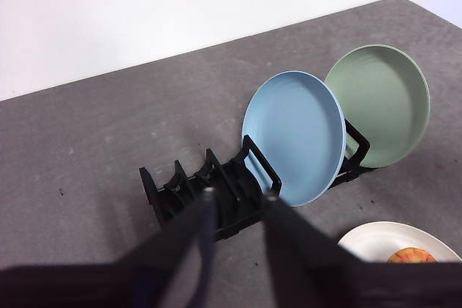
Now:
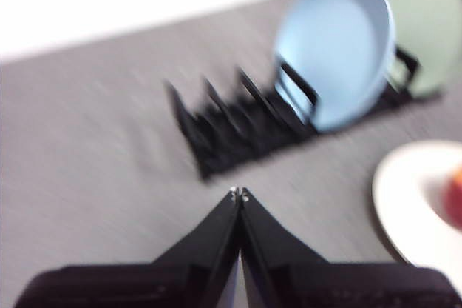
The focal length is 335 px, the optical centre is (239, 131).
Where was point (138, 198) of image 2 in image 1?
hidden
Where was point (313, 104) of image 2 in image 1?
[277, 188]
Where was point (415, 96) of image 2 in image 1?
[365, 171]
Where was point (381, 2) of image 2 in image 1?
[335, 108]
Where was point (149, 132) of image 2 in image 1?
[121, 206]
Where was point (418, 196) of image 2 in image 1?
hidden
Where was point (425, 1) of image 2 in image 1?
[375, 86]
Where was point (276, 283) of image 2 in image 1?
on the gripper
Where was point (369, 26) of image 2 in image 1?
[326, 122]
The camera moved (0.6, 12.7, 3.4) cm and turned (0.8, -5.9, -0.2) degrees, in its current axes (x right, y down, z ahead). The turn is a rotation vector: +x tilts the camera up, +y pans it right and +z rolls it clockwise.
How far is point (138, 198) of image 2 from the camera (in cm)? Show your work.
Match in image 1: hidden, so can't triangulate
Estimated depth ≈ 43.2 cm
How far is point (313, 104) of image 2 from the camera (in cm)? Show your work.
Match in image 1: (277, 188)
Lens distortion: small
Without the rotation = (277, 188) rotated by (-0.8, 5.9, 0.2) degrees = (312, 194)
Parallax in y = 194 − 104 = 90 px
Pixels from centre = 194 − 131 = 63 px
Depth = (focal length × move down − pixels from centre × move ahead) ÷ parallax = (335 × 12.7 − 63 × 3.4) ÷ 90 = (4254.5 − 214.2) ÷ 90 = 4040.3 ÷ 90 = 44.9 cm
